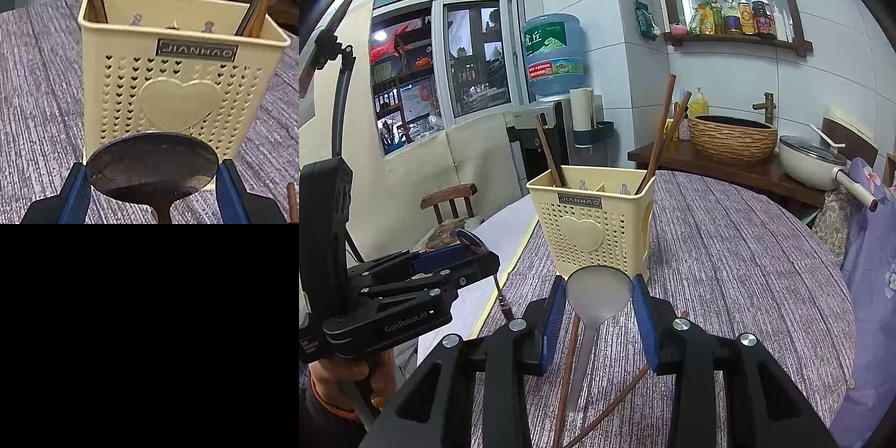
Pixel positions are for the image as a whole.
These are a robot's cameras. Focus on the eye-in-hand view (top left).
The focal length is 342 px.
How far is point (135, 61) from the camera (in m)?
0.213
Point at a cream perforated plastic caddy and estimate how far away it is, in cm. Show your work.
Pixel: (180, 75)
Edges: (81, 72), (273, 74)
Apparent size = √((273 − 81)² + (74 − 72)²) = 192 px
Physical size ≈ 13.0 cm
Distance from the camera = focal length × physical size / apparent size = 342 × 13.0 / 192 = 23.2 cm
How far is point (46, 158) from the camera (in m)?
0.300
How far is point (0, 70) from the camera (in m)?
0.402
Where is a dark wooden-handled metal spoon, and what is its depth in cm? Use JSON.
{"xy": [152, 167], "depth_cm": 11.1}
